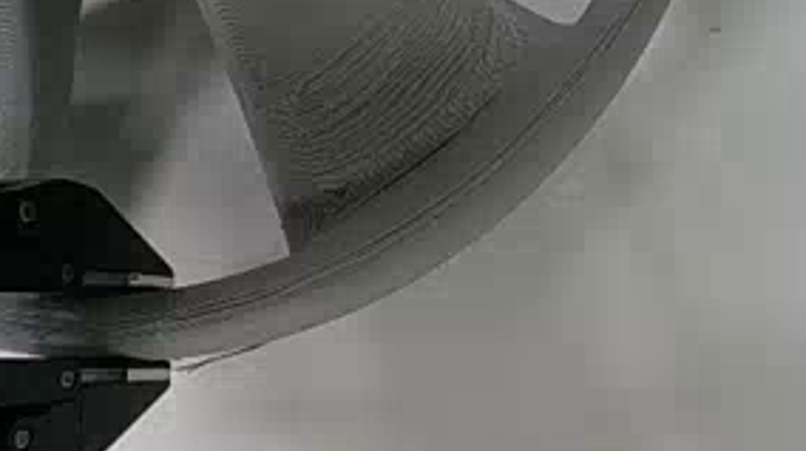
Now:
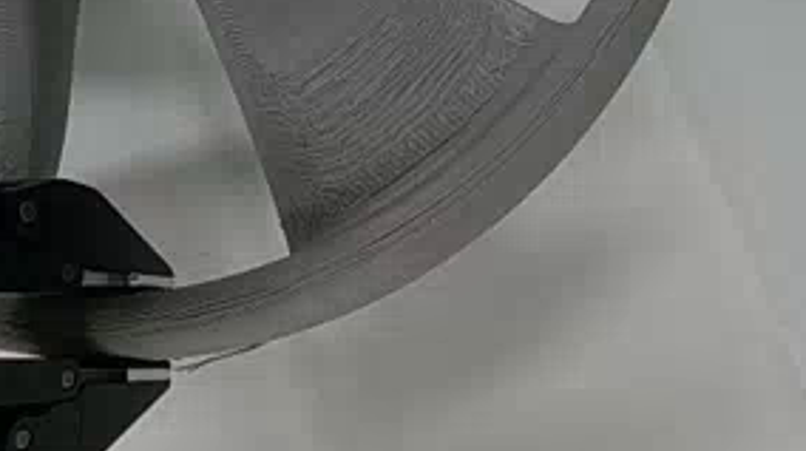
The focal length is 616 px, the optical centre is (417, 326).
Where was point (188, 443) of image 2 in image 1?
[486, 396]
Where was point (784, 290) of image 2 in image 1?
out of view
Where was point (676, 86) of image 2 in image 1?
out of view
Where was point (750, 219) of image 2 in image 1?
out of view
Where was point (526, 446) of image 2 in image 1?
out of view
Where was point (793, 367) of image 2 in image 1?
out of view
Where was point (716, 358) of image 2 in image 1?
out of view
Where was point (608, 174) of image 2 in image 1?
out of view
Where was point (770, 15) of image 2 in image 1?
out of view
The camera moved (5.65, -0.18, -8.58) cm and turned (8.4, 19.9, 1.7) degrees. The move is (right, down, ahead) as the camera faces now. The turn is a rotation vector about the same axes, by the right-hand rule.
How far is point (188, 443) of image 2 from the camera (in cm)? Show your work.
Match in image 1: (486, 396)
Lens distortion: small
Corrected for the turn = (486, 396) rotated by (-8.4, -19.9, -1.7) degrees = (271, 494)
Shift in x = 271 - 188 = 83 px
Pixels from centre = 271 - 417 = -146 px
Depth = (focal length * move right - pixels from centre * move ahead) / shift = (616 * 5.65 - (-146) * (-8.58)) / 83 = (3480.4 - 1252.68) / 83 = 2227.72 / 83 = 26.8 cm
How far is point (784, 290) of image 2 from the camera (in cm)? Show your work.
Match in image 1: out of view, so can't triangulate
Depth by eye ~ 37.7 cm
